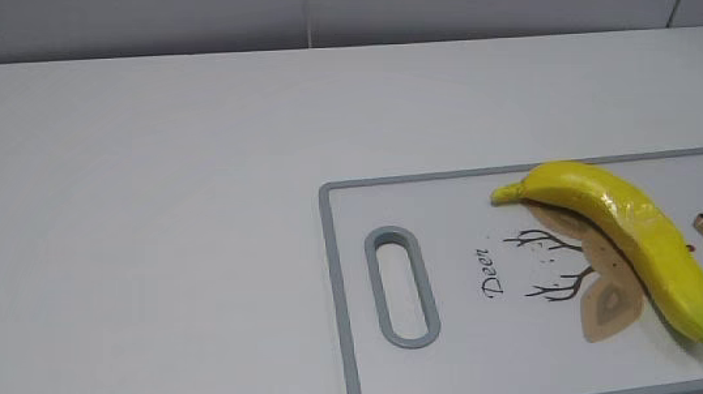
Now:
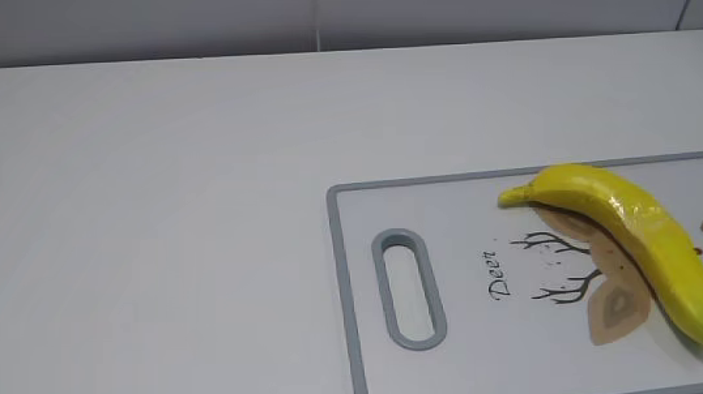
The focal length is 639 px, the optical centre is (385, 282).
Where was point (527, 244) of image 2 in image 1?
[520, 242]
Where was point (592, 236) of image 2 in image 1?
[585, 234]
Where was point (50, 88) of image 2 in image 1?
[38, 85]
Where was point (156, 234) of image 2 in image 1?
[146, 232]
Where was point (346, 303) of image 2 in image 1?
[339, 301]
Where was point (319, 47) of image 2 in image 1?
[310, 44]
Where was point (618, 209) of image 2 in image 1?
[610, 206]
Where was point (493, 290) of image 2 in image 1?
[486, 287]
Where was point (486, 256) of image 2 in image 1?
[479, 253]
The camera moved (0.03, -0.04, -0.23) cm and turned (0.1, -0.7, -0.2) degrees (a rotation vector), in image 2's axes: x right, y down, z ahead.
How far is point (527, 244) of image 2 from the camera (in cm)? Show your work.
Match in image 1: (520, 242)
Lens distortion: small
Corrected for the turn = (520, 242) rotated by (-0.1, 0.7, 0.2) degrees = (528, 244)
Shift in x = 528 - 527 = 1 px, too small to triangulate
Depth by eye ≈ 48.2 cm
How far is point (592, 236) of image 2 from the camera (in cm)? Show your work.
Match in image 1: (585, 234)
Lens distortion: small
Corrected for the turn = (585, 234) rotated by (-0.1, 0.7, 0.2) degrees = (594, 236)
Shift in x = 594 - 592 = 2 px, too small to triangulate
Depth by eye ≈ 48.7 cm
